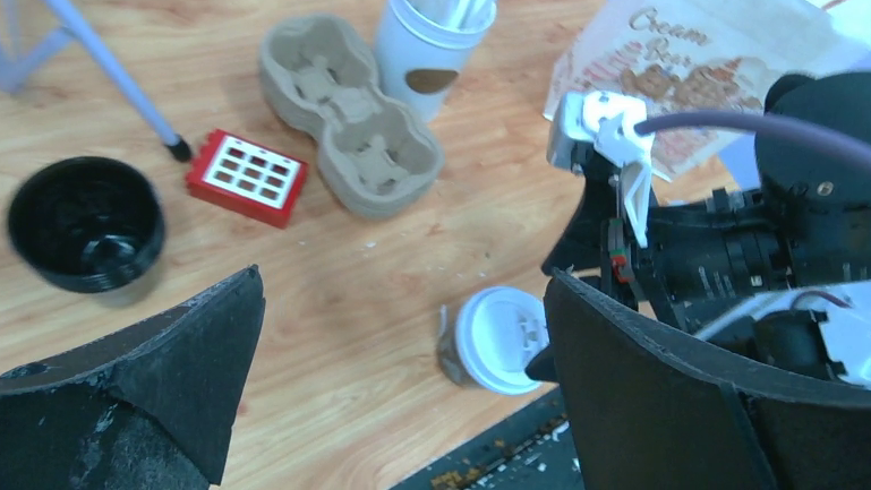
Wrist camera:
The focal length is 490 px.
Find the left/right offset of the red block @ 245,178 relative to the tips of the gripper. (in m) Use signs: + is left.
0.15
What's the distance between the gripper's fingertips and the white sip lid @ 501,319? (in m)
0.27
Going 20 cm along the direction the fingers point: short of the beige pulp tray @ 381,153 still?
Yes.
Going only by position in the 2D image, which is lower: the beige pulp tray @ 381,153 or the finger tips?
The finger tips.
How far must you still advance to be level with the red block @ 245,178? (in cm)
24
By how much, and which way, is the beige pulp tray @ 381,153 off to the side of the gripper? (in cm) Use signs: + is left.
3
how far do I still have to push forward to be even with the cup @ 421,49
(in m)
0.35
